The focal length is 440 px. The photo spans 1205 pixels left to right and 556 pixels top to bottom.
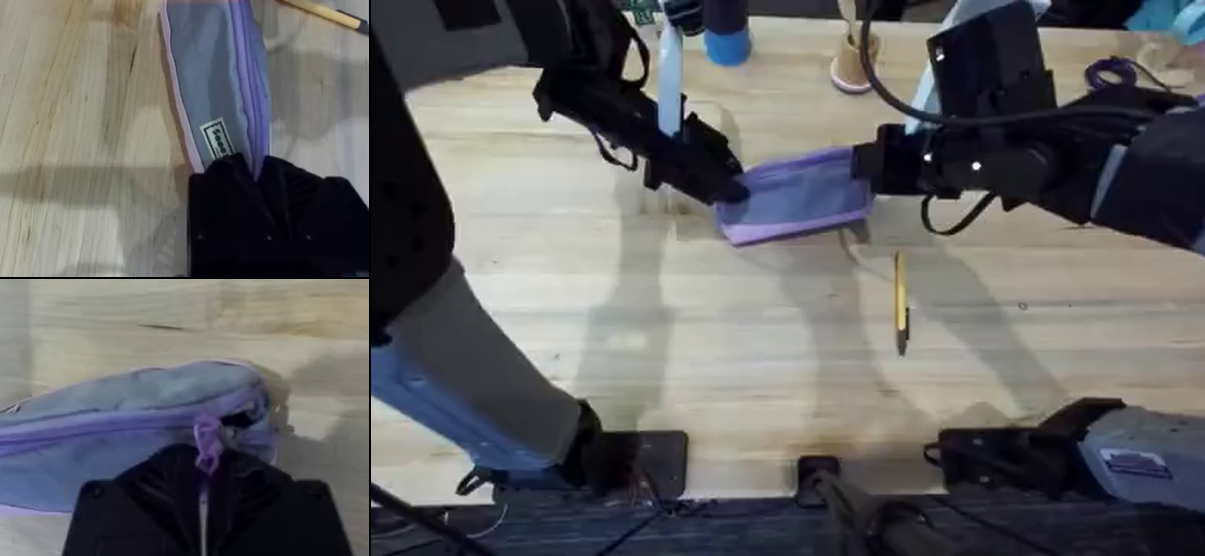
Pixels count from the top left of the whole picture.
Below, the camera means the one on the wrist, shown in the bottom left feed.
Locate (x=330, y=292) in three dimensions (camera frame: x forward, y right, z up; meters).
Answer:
(0.262, 0.088, 0.076)

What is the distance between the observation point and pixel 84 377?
0.311m

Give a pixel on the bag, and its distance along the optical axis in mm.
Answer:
(88, 438), 217 mm

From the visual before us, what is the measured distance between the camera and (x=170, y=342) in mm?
292

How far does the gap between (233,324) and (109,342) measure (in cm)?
8.8

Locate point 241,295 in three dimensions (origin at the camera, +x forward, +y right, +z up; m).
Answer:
(0.278, 0.037, 0.078)

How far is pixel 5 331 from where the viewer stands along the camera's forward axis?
0.330 m

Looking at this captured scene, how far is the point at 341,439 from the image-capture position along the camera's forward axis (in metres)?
0.260

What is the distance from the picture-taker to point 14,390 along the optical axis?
328mm

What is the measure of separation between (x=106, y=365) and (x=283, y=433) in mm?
129

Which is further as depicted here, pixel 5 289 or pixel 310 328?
pixel 5 289

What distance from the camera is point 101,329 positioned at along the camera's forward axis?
0.307m

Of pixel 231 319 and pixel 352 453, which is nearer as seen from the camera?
pixel 352 453

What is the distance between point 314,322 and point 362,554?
0.143 m

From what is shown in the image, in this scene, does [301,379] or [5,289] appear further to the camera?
[5,289]

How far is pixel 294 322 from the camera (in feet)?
0.880

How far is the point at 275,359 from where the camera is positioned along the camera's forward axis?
27.2cm

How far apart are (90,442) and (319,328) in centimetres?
15.2
